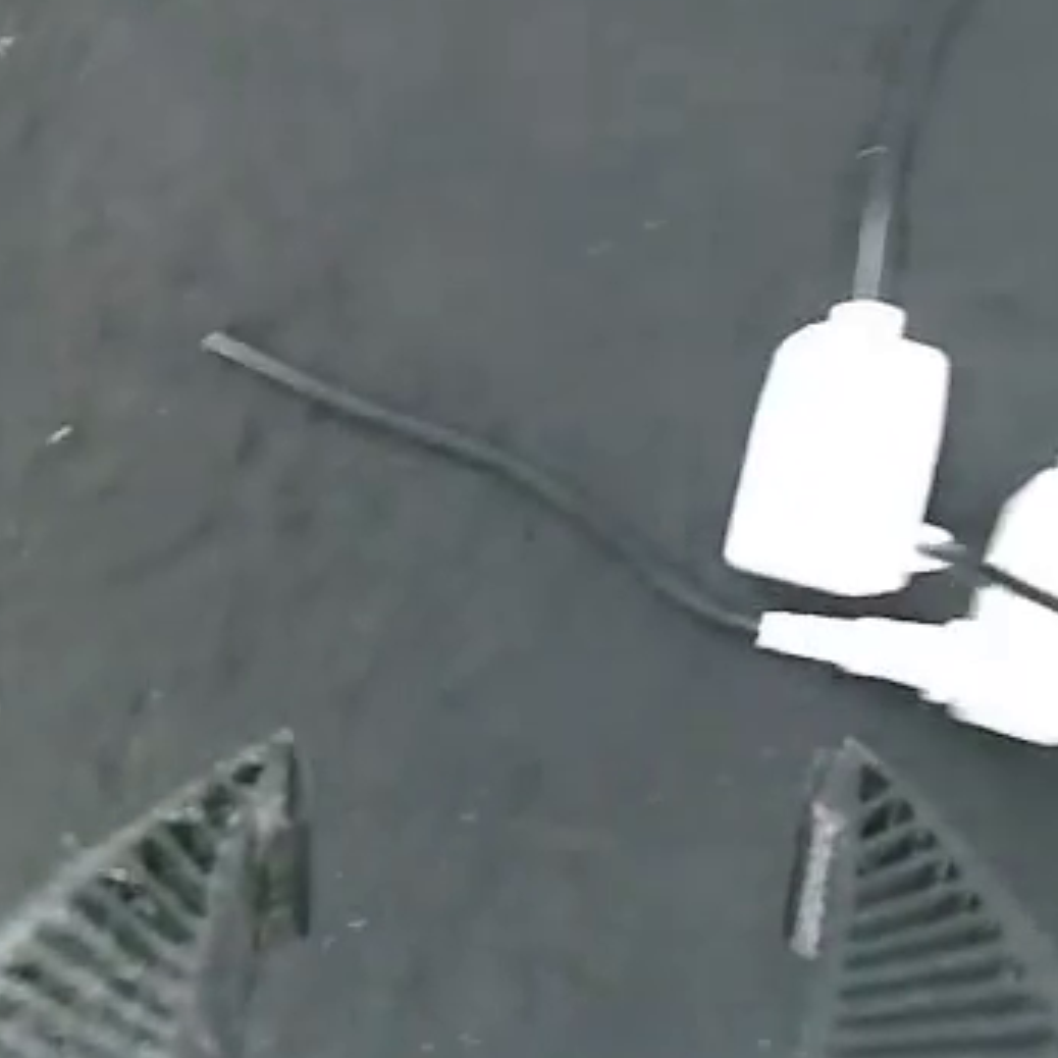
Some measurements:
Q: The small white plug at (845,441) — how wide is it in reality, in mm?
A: 36 mm
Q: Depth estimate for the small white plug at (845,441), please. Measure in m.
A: 0.265 m
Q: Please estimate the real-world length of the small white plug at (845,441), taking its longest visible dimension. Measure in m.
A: 0.057 m
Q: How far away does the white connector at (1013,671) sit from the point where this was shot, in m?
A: 0.267 m
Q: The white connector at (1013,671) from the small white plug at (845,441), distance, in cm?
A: 5.5 cm
